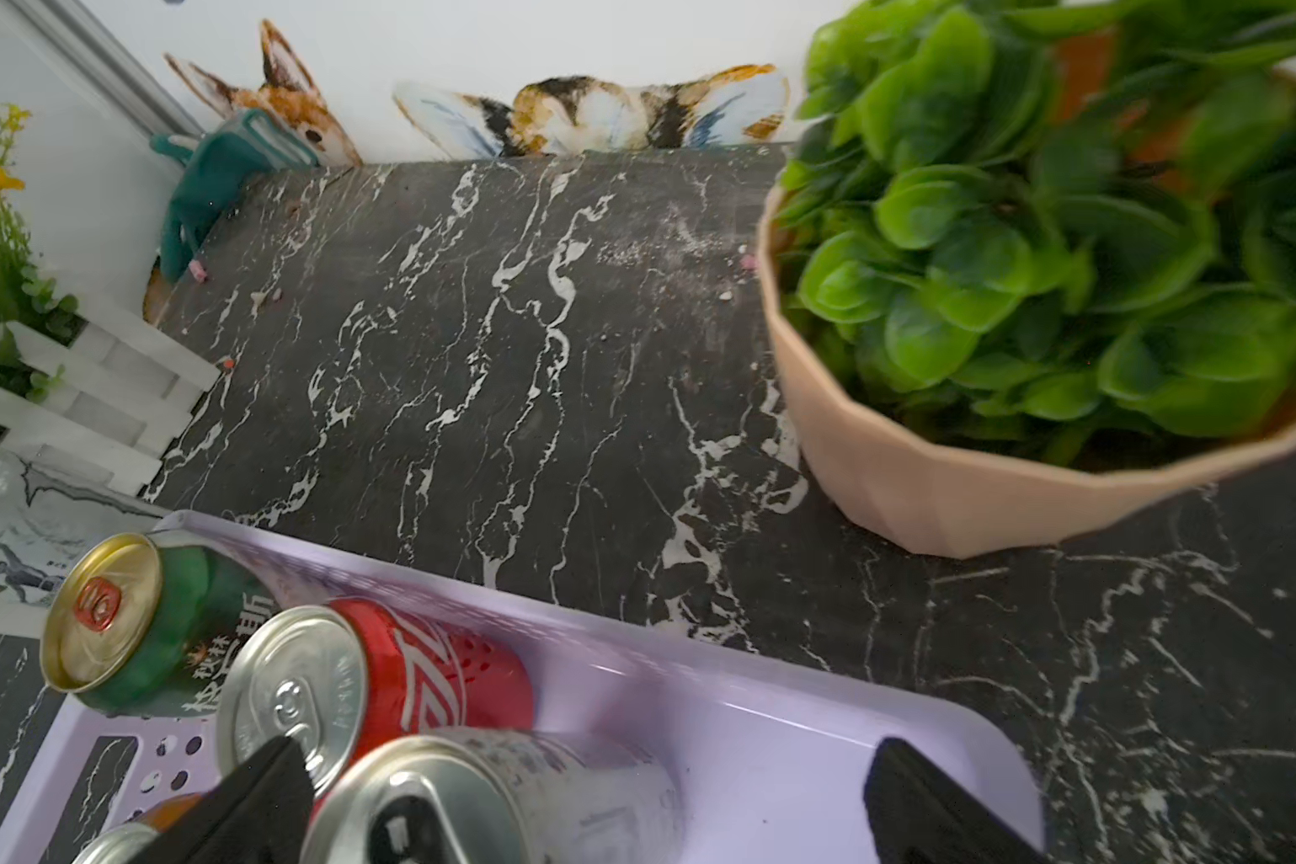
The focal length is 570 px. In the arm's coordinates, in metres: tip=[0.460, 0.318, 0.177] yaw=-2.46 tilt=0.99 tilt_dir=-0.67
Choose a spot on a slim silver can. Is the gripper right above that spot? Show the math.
Slim silver can: pixel (470, 829)
Where the gripper would land: (708, 767)
Gap right in the picture ~ -0.029 m
Gap up in the picture ~ -0.010 m
Picture right, in the arm's axes = (cos(yaw), sin(yaw)) = (cos(-2.46), sin(-2.46)) = (-0.777, -0.630)
Picture up, in the arm's axes = (-sin(yaw), cos(yaw)) = (0.630, -0.777)
Move = gap right * picture right + gap up * picture up = -0.029 * (-0.777, -0.630) + (-0.010) * (0.630, -0.777) = (0.016, 0.026) m
New position = tip + move = (0.460, 0.318) + (0.016, 0.026) = (0.476, 0.344) m
Distance to move = sqrt(0.016**2 + 0.026**2) = 0.031 m
Lined up (within 0.02 m)? 0.031 >= 0.02, so no
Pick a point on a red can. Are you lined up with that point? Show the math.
Red can: pixel (415, 675)
Where the gripper would land: (708, 767)
Gap right in the picture ~ -0.080 m
Gap up in the picture ~ 0.024 m
Picture right, in the arm's axes = (cos(yaw), sin(yaw)) = (cos(-2.46), sin(-2.46)) = (-0.777, -0.630)
Picture up, in the arm's axes = (-sin(yaw), cos(yaw)) = (0.630, -0.777)
Move = gap right * picture right + gap up * picture up = -0.080 * (-0.777, -0.630) + 0.024 * (0.630, -0.777) = (0.077, 0.032) m
New position = tip + move = (0.460, 0.318) + (0.077, 0.032) = (0.537, 0.350) m
Distance to move = sqrt(0.077**2 + 0.032**2) = 0.083 m
Lined up (within 0.02 m)? 0.083 >= 0.02, so no
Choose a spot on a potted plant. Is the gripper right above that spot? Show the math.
Potted plant: pixel (1030, 475)
Where the gripper would land: (708, 767)
Gap right in the picture ~ 0.090 m
Gap up in the picture ~ 0.054 m
Picture right, in the arm's axes = (cos(yaw), sin(yaw)) = (cos(-2.46), sin(-2.46)) = (-0.777, -0.630)
Picture up, in the arm's axes = (-sin(yaw), cos(yaw)) = (0.630, -0.777)
Move = gap right * picture right + gap up * picture up = 0.090 * (-0.777, -0.630) + 0.054 * (0.630, -0.777) = (-0.036, -0.099) m
New position = tip + move = (0.460, 0.318) + (-0.036, -0.099) = (0.424, 0.219) m
Distance to move = sqrt((-0.036)**2 + (-0.099)**2) = 0.105 m
Lined up (within 0.02 m)? 0.105 >= 0.02, so no
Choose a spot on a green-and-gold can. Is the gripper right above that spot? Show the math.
Green-and-gold can: pixel (152, 621)
Where the gripper would land: (708, 767)
Gap right in the picture ~ -0.184 m
Gap up in the picture ~ 0.042 m
Picture right, in the arm's axes = (cos(yaw), sin(yaw)) = (cos(-2.46), sin(-2.46)) = (-0.777, -0.630)
Picture up, in the arm's axes = (-sin(yaw), cos(yaw)) = (0.630, -0.777)
Move = gap right * picture right + gap up * picture up = -0.184 * (-0.777, -0.630) + 0.042 * (0.630, -0.777) = (0.169, 0.083) m
New position = tip + move = (0.460, 0.318) + (0.169, 0.083) = (0.629, 0.401) m
Distance to move = sqrt(0.169**2 + 0.083**2) = 0.188 m
Lined up (within 0.02 m)? 0.188 >= 0.02, so no
